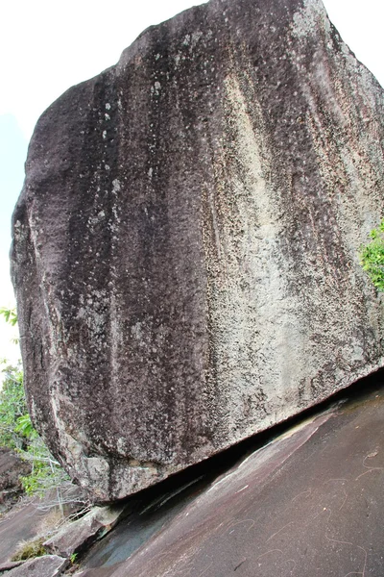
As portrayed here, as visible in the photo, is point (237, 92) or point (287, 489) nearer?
point (287, 489)

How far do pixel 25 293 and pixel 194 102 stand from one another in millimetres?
2881

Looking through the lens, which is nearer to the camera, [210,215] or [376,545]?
[376,545]

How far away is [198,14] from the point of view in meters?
5.71

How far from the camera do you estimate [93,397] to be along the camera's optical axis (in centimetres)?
531

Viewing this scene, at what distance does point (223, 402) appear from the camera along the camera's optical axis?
533 centimetres

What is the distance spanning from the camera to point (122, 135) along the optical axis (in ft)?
18.5

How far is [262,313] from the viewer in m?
5.36

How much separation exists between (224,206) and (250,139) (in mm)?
780

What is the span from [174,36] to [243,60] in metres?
0.84

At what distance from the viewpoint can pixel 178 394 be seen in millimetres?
5336

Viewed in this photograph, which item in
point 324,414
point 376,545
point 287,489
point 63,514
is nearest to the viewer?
point 376,545

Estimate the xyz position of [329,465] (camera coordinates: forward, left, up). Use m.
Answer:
(3.82, -1.04, -1.33)

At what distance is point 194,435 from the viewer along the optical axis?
17.5 ft

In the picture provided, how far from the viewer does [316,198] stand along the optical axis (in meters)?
5.36

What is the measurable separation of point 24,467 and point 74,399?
28.4 ft

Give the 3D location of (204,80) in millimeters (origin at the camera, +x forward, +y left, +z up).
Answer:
(5652, -134, 2312)

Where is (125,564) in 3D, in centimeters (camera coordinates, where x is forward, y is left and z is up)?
(488, 64, -265)

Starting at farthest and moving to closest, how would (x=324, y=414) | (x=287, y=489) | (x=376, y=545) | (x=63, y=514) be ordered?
(x=63, y=514), (x=324, y=414), (x=287, y=489), (x=376, y=545)

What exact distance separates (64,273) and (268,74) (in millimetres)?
3069

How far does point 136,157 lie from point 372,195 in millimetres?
2576

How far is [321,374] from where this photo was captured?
528 cm

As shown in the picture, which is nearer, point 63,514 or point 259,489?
point 259,489
